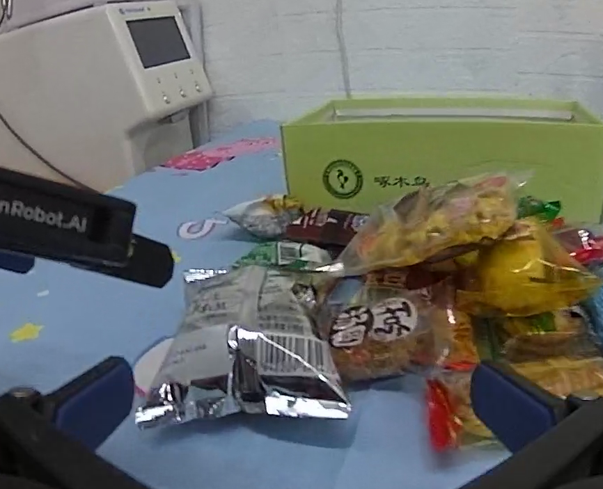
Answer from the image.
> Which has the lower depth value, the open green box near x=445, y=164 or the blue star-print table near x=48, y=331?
The blue star-print table
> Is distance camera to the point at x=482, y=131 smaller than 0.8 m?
Yes
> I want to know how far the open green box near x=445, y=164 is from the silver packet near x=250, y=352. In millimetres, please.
266 mm
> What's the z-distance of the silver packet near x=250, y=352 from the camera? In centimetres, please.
22.6 cm
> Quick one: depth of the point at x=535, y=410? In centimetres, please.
9.7 cm
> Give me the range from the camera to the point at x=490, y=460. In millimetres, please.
197 mm
